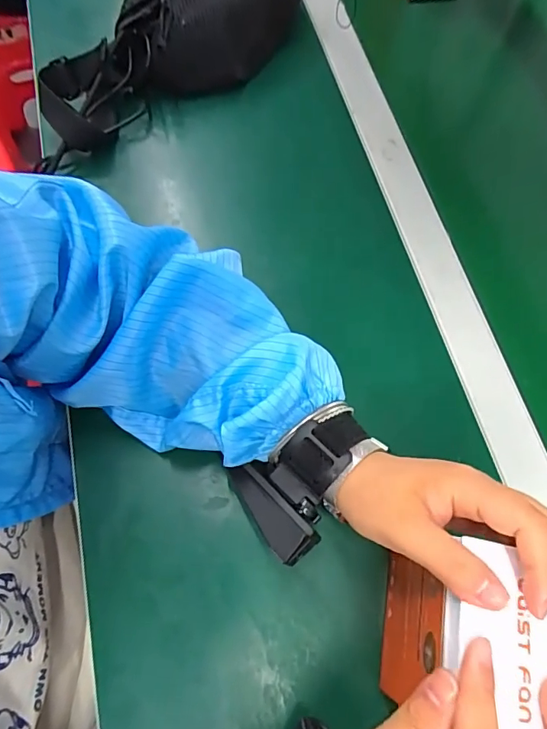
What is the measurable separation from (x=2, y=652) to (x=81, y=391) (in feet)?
0.505

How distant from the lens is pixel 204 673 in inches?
11.14

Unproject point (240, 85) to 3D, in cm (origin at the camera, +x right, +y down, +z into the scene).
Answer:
(-3.5, -28.5, 50.5)

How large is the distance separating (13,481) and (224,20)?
45.5cm

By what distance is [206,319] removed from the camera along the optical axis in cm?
29.6

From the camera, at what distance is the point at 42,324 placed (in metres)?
0.263

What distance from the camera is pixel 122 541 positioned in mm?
315

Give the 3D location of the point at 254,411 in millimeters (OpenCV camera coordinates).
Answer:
(-11, 28, 262)

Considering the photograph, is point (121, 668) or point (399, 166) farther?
point (399, 166)

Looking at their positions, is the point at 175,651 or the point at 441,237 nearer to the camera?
the point at 175,651

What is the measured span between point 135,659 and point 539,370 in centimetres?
48.9

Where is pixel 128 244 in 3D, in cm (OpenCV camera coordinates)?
(-8.2, -6.6, 27.1)

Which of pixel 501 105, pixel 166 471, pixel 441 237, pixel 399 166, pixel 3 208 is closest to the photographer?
pixel 3 208

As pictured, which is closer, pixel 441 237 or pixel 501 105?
pixel 441 237

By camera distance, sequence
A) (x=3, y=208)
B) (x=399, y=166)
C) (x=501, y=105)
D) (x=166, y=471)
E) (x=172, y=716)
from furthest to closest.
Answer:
(x=501, y=105), (x=399, y=166), (x=166, y=471), (x=172, y=716), (x=3, y=208)

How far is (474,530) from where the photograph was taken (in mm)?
218

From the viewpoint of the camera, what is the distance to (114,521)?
31.9 centimetres

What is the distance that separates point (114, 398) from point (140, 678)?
175 mm

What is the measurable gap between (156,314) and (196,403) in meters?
0.058

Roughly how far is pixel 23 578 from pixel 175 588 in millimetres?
93

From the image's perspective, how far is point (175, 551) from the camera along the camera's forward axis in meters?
0.315

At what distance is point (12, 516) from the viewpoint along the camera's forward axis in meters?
0.274

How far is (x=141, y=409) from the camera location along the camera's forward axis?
12.82 inches
